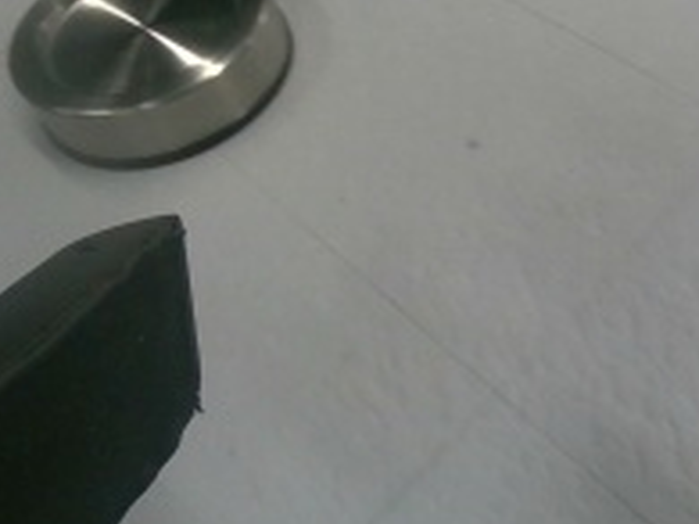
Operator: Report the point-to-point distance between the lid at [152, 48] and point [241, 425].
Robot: roughly 0.106 metres
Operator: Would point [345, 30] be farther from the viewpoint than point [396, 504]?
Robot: yes
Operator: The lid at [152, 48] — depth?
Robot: roughly 0.219 metres
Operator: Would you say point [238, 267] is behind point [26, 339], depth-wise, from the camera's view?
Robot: yes
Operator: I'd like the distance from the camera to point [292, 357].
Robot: roughly 0.180 metres
